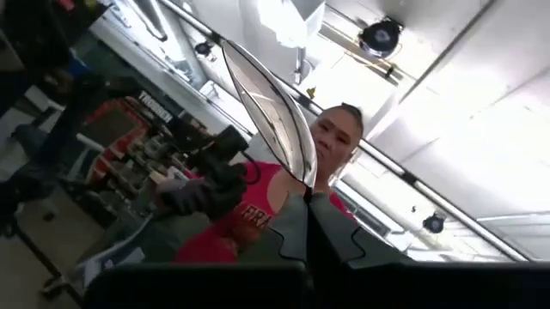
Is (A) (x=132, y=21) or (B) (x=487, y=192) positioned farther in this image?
(A) (x=132, y=21)

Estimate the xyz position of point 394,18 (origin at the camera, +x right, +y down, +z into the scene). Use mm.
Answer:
(875, -1040, 2065)

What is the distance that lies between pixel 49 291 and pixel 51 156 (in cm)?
159.8

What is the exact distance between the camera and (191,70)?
5.038 meters

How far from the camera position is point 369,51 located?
218.1 cm

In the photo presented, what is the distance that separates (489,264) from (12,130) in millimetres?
3650

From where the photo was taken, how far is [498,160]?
2.287 metres

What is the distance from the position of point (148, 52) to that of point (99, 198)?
131.94 inches

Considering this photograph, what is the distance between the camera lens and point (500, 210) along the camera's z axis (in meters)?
2.697

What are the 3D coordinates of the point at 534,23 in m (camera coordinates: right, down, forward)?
(1.372, -0.714, 1.474)

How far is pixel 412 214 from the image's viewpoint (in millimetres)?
3762

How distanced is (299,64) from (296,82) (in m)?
0.319

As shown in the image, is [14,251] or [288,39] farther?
[288,39]

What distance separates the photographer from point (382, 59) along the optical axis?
2350mm

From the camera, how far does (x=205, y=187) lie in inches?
22.42

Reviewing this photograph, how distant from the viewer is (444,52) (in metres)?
1.895

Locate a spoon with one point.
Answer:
[273, 121]

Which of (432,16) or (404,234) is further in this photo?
(404,234)
